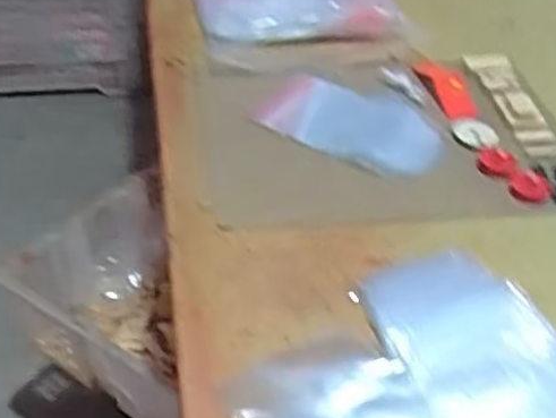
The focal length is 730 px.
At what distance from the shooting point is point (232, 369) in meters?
0.390

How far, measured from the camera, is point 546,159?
552 mm

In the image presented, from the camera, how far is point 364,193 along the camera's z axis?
50.9 cm

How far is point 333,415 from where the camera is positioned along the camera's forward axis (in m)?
0.365

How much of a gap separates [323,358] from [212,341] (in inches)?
2.43

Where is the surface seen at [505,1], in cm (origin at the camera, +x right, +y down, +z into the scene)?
(24.7, -22.5, 78.2)

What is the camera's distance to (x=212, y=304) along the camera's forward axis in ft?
1.392

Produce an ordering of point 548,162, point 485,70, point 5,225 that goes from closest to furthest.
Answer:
point 548,162
point 485,70
point 5,225

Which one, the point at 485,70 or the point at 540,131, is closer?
the point at 540,131

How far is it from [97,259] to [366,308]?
744 mm

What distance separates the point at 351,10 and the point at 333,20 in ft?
0.066

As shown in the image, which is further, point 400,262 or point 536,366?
point 400,262

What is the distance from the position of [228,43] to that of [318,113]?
13.8cm

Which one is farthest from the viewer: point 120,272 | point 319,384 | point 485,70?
point 120,272

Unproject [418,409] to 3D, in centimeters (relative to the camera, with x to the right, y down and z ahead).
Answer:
(7.1, 10.1, 36.4)

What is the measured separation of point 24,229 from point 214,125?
1020mm

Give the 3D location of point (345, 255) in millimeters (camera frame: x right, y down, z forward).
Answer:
(43, 30, 463)

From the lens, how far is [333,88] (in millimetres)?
604

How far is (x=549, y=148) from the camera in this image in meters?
0.561

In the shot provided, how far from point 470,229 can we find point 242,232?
0.152 metres

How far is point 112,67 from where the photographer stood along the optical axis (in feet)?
6.815

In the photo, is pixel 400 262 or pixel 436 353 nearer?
pixel 436 353

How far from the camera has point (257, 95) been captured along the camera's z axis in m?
0.600
